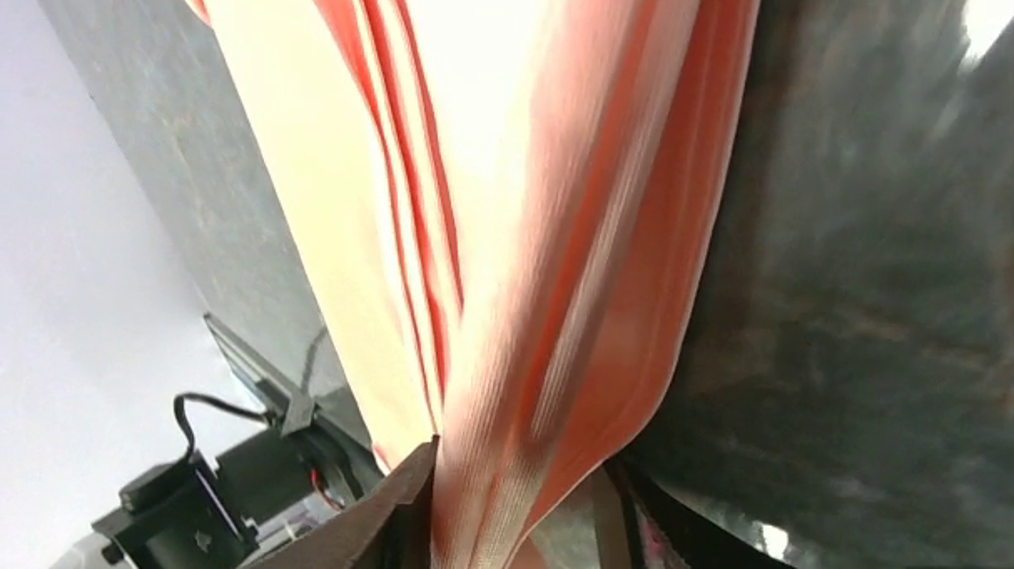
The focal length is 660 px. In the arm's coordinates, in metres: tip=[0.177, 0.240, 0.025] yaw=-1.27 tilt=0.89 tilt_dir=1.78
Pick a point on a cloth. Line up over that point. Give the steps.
Cloth: pixel (415, 90)
Spot straight below the gripper: (573, 422)
Gap right in the picture ≈ -0.043 m
Gap up in the picture ≈ 0.068 m
Picture right, in the arm's axes = (cos(yaw), sin(yaw)) = (cos(-1.27), sin(-1.27)) = (0.296, -0.955)
Picture up, in the arm's axes = (-sin(yaw), cos(yaw)) = (0.955, 0.296)
Move = gap right × picture right + gap up × picture up = -0.043 × (0.296, -0.955) + 0.068 × (0.955, 0.296) = (0.052, 0.061) m
Goal = tip + move = (0.177, 0.240) + (0.052, 0.061) = (0.229, 0.301) m
Distance to move = √(0.052² + 0.061²) = 0.080 m
Lined up before the move (within 0.02 m)? 0.080 ≥ 0.02, so no
